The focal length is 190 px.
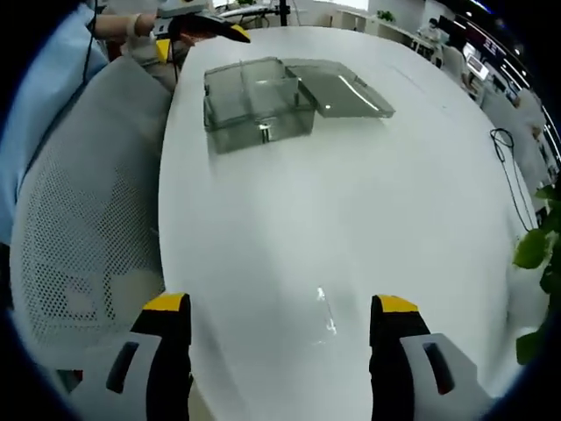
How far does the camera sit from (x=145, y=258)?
154mm

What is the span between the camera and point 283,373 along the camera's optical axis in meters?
0.113

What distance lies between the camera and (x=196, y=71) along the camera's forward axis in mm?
302

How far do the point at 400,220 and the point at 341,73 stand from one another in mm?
253

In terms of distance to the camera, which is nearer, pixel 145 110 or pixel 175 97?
pixel 145 110

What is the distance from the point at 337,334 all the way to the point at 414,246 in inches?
4.46

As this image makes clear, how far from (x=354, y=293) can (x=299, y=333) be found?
0.186ft

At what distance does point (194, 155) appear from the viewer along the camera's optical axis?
0.642ft

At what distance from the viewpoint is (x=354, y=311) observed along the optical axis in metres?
0.132

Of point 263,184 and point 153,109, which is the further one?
point 153,109

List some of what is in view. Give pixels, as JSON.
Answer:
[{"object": "mesh chair", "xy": [80, 228]}]

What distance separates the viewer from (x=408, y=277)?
0.458ft

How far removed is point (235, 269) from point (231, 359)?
8.2 cm

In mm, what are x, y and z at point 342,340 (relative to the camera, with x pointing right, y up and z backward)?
(51, -105, -123)

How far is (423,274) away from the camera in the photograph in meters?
0.139

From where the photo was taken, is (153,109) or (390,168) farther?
(153,109)

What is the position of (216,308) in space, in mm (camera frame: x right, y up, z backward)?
(-55, -79, -135)

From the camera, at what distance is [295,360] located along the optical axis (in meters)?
0.118
